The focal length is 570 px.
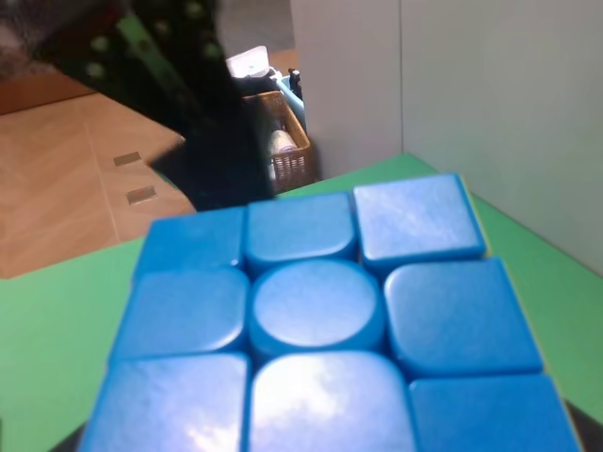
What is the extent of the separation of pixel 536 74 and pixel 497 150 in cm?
11.1

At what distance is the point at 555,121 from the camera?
1.779ft

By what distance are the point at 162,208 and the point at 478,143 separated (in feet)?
4.905

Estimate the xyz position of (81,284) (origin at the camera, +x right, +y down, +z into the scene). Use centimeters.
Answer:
(-23.9, 6.3, 62.4)

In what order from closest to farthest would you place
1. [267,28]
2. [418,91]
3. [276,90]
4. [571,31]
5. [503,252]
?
1. [571,31]
2. [503,252]
3. [418,91]
4. [276,90]
5. [267,28]

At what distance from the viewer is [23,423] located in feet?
1.594

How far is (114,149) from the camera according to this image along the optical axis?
7.766 ft

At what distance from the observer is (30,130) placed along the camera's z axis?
257.0 cm

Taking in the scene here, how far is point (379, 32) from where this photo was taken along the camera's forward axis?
0.775 m

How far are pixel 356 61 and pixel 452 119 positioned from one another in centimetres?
23.8

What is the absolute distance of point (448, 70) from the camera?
26.02 inches

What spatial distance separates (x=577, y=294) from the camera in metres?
0.556

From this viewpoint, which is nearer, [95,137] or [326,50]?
[326,50]

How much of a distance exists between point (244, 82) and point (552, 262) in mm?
1177

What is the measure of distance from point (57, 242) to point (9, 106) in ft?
4.567

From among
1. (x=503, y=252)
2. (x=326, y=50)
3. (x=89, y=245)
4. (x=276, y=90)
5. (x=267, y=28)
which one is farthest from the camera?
(x=267, y=28)

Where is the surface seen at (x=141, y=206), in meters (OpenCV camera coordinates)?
(-0.563, -0.070, 2.007)

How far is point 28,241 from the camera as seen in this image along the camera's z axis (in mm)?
1886

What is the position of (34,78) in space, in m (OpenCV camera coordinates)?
(-1.339, -0.738, 2.887)

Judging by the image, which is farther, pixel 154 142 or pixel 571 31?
pixel 154 142

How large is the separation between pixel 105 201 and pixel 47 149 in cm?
55.5

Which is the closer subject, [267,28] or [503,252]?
[503,252]

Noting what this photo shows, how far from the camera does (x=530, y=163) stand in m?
0.595
